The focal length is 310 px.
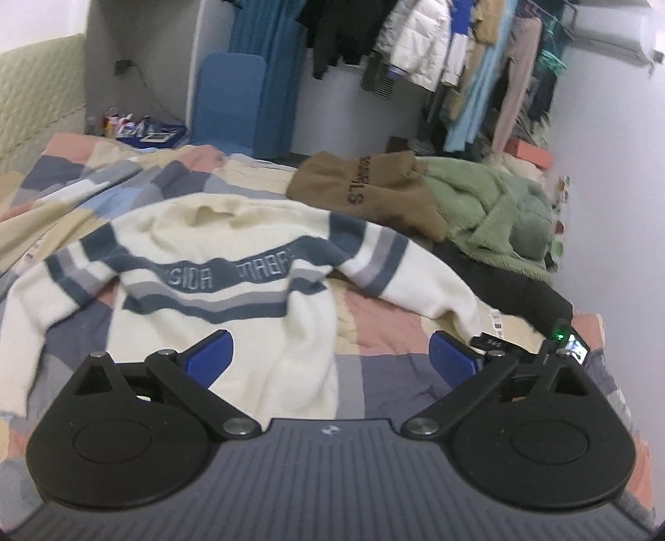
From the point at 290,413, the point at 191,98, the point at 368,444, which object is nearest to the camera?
the point at 368,444

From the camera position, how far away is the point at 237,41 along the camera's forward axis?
1.794 meters

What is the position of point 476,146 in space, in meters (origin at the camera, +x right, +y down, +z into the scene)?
(0.934, -0.784, 1.762)

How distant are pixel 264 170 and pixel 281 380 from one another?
0.813m

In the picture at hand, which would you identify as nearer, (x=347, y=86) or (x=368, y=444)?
(x=368, y=444)

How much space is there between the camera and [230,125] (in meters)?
1.561

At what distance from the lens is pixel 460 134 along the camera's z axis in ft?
5.211

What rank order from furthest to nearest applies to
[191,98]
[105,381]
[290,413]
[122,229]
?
[191,98] → [122,229] → [290,413] → [105,381]

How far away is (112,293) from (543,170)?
246.1cm

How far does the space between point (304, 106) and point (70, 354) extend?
7.814 ft

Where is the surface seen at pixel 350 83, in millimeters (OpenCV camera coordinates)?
(150, -1447, 2161)

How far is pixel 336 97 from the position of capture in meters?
2.243

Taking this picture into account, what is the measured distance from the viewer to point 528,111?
58.78 inches

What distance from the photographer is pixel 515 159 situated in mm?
1710

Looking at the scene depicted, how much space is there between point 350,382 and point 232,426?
0.475 metres

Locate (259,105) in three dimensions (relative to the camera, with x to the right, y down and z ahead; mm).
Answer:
(-399, -899, 1538)

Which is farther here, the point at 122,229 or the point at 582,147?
the point at 582,147

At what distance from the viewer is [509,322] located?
0.713 meters

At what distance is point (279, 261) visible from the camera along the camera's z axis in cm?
65.5

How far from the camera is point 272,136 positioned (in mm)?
2305

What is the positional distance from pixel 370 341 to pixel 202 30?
1.721 meters

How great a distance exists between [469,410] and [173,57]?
189.1cm

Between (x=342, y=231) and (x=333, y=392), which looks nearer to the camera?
(x=333, y=392)
